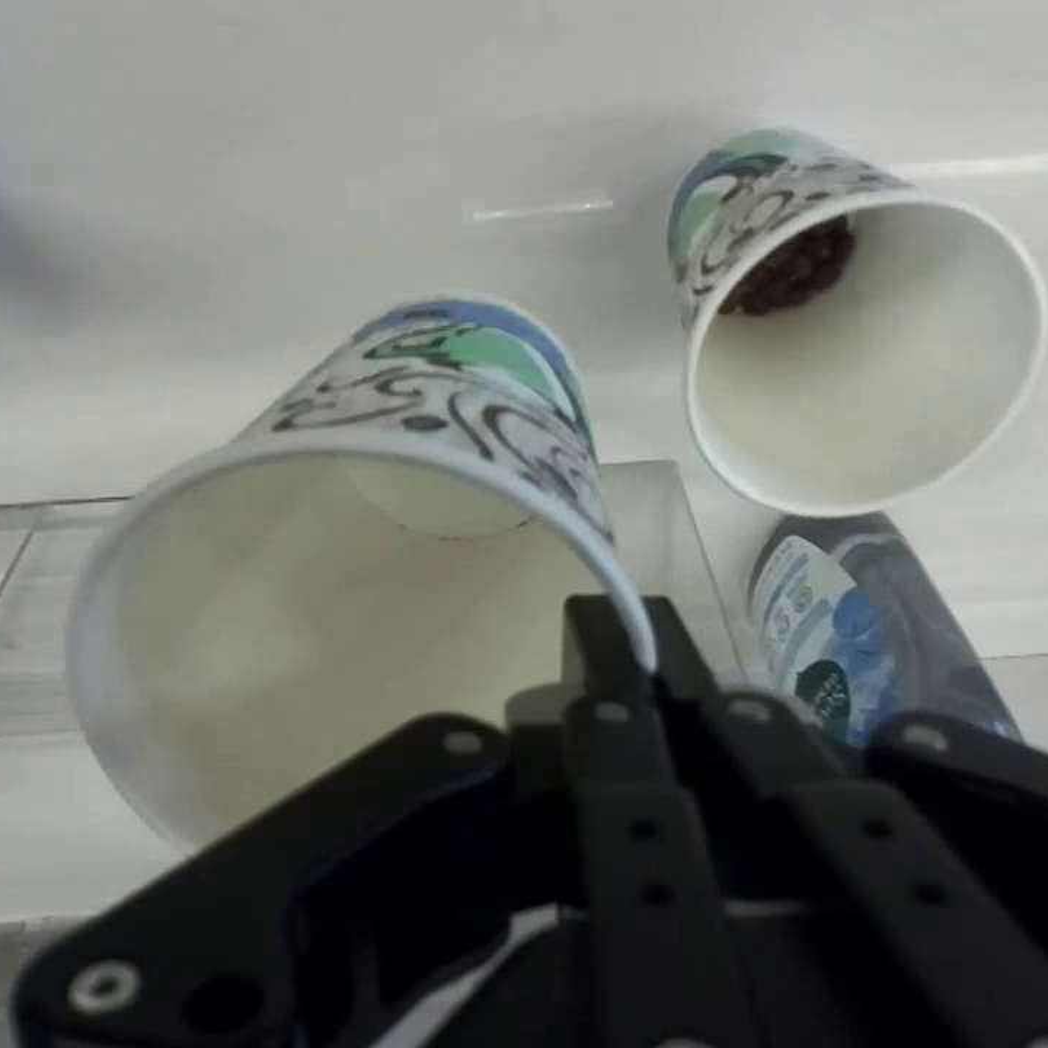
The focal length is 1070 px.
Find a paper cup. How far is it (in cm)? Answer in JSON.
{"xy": [856, 390], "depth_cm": 31.8}
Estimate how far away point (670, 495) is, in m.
0.42
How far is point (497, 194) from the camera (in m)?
0.35
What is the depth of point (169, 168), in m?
0.35
